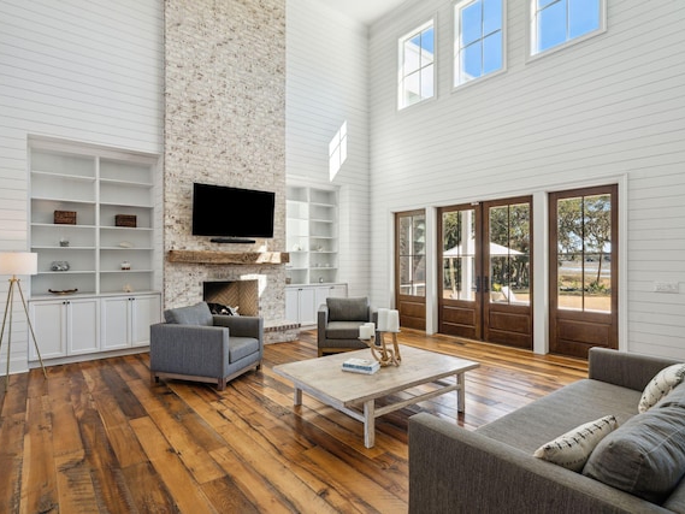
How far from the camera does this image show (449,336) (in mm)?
6801

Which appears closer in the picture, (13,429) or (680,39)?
(13,429)

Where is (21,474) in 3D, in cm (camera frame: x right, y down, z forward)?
(-201, 136, 241)

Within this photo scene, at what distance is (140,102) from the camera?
5.43 m

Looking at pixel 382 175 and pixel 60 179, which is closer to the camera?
pixel 60 179

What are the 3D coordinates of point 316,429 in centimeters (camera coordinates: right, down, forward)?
(-21, 134, 305)

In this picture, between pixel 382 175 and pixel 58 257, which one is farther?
pixel 382 175

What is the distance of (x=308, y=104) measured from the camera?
7.39 m

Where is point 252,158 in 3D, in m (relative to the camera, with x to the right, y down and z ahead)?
(-1.49, -1.62, 6.44)

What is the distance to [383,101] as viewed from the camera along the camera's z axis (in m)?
7.98

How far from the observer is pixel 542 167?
557cm

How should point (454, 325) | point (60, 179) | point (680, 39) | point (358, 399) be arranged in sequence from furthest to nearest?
point (454, 325), point (60, 179), point (680, 39), point (358, 399)

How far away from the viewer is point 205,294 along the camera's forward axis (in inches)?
250

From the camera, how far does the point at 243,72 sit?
6.33 meters

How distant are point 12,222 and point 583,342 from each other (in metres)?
7.24

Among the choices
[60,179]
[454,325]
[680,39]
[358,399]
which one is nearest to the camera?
[358,399]

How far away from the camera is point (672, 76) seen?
4493mm

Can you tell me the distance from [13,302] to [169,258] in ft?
5.89

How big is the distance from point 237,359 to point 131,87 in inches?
160

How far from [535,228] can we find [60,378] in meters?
6.28

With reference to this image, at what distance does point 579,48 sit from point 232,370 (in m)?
5.85

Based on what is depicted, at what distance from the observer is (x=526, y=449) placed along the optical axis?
190cm

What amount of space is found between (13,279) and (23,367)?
1129 mm
